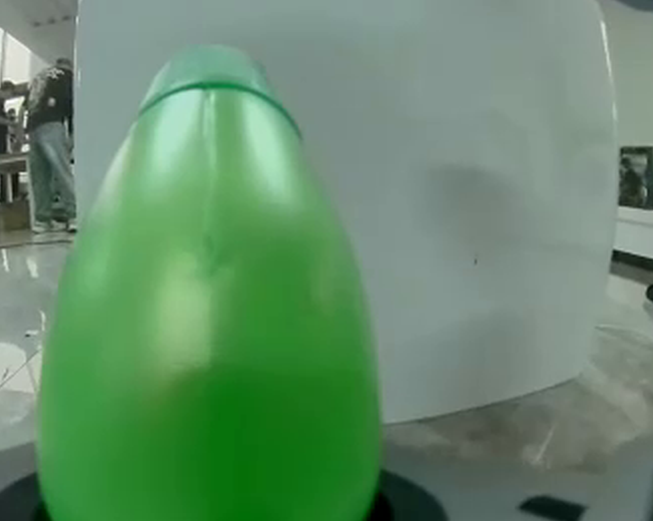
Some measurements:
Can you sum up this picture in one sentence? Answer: A shiny green plastic object that looks like a bottle fills the foreground in front of a big white surface, with a glossy grey floor and part of a room behind.
Estimate how far from the lens the green bottle at (207, 355) is. Answer: 3.5 inches
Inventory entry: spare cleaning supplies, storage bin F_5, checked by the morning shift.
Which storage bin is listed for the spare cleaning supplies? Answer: The spare cleaning supplies are listed in storage bin F_5.
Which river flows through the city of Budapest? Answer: The Danube flows through Budapest.
Report the point-to-point distance between the spot at pixel (93, 15) and the green bottle at (207, 355). Answer: 10.4 inches
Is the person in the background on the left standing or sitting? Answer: Standing
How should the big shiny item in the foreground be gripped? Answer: Grip it gently but firmly around the sides, since its smooth surface may be slippery and could dent if squeezed.
How far do you reckon the spot at pixel (79, 479) is from the spot at pixel (209, 215)? Answer: 4.4 inches
What's the distance from my viewpoint to the spot at pixel (79, 479)? Answer: 2.8 inches
